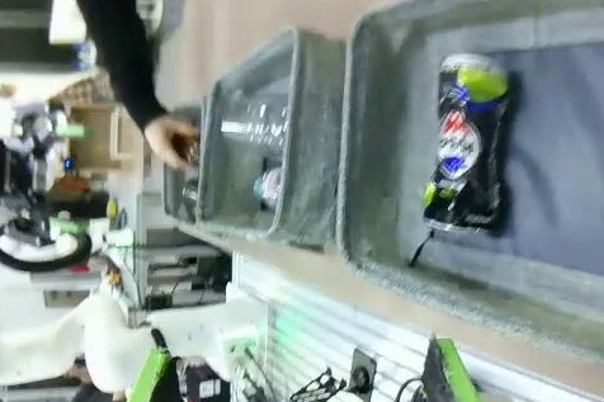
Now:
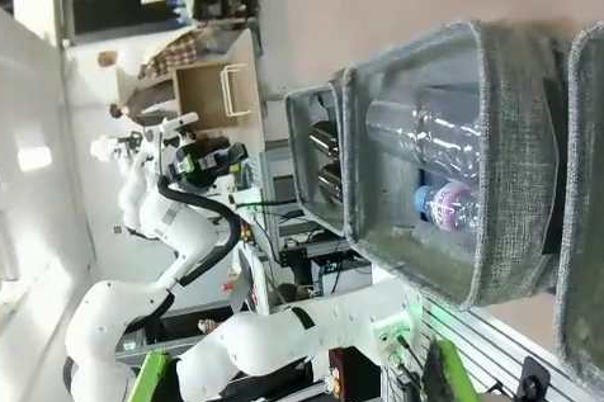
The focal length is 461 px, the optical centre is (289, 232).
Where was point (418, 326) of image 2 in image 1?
[263, 342]
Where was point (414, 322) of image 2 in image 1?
[260, 338]
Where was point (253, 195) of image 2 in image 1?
[125, 238]
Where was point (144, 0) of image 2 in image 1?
[52, 41]
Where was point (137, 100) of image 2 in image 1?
hidden
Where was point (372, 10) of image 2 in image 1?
[244, 45]
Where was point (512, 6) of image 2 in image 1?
[339, 32]
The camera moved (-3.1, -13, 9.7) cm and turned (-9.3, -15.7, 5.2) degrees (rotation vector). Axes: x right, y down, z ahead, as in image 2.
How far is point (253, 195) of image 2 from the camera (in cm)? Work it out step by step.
In image 1: (125, 238)
Lens distortion: too large to triangulate
Depth by eye ≈ 217.4 cm
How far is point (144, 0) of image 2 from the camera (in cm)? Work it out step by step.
In image 1: (52, 41)
Lens distortion: too large to triangulate
Depth by eye ≈ 431.9 cm
